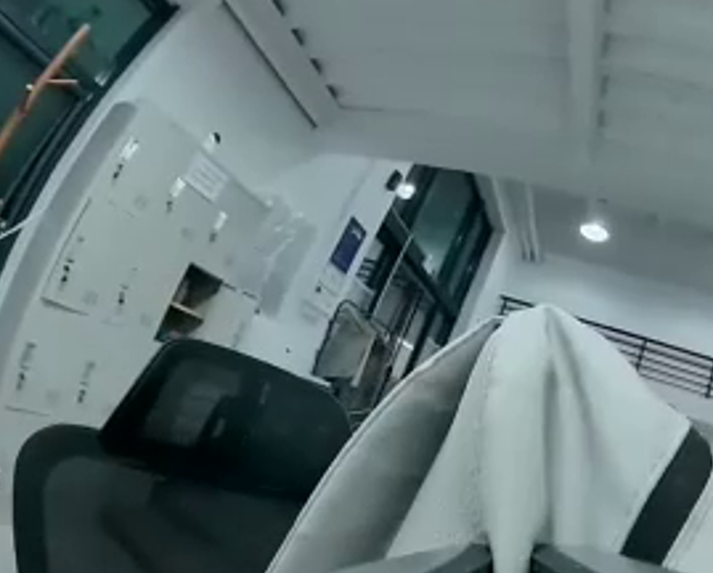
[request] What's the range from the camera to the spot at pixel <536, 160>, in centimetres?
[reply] About 218 cm
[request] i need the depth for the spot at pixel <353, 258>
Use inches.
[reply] About 151 in
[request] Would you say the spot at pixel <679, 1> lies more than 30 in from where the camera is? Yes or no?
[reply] Yes
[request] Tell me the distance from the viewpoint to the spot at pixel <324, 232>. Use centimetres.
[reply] About 345 cm
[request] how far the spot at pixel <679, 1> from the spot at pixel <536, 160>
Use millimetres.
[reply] About 1186 mm
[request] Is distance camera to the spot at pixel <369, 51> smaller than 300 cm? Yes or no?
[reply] Yes
